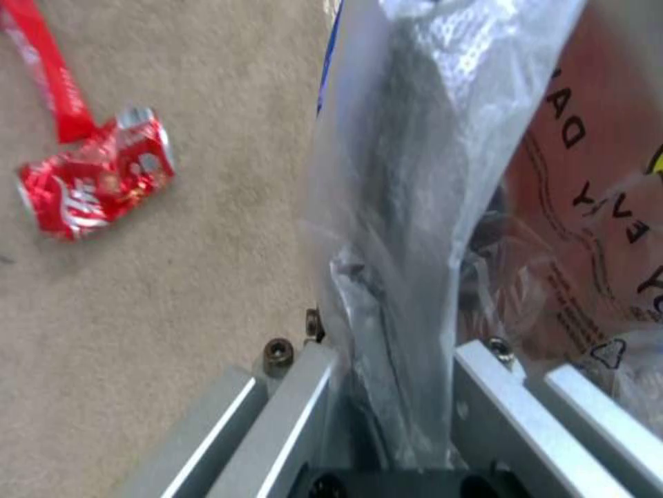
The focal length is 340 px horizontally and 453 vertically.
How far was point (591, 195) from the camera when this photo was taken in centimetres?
15.1

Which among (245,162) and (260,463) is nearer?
(260,463)

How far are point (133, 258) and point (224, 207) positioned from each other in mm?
109

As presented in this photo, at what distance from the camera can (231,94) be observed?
1.424 ft

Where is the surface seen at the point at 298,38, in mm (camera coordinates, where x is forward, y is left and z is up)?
(490, 49, 226)

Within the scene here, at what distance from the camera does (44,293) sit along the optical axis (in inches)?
12.67

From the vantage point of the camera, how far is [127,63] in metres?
0.382

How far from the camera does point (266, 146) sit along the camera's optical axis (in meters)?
0.451

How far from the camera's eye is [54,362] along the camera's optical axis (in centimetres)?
32.1

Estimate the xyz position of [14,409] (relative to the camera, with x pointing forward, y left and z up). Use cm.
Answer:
(30.4, 29.0, -11.3)

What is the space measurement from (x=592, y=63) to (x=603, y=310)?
0.091 m

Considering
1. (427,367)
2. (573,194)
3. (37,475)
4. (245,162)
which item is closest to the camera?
(427,367)

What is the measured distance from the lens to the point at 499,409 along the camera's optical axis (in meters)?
0.073

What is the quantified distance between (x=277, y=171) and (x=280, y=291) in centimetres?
12.1

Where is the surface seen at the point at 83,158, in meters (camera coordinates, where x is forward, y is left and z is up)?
(0.323, 0.240, 0.062)

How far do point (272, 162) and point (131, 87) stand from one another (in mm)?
173

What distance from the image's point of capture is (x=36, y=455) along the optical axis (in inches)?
12.16

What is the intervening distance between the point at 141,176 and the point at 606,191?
38.5 centimetres

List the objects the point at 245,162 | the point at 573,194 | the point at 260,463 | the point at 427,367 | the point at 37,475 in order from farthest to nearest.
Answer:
the point at 245,162 → the point at 37,475 → the point at 573,194 → the point at 427,367 → the point at 260,463

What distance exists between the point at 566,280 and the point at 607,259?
0.020 metres

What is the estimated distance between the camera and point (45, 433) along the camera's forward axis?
31.3 centimetres

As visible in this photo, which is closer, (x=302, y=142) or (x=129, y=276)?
(x=129, y=276)

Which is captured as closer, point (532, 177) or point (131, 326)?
point (532, 177)
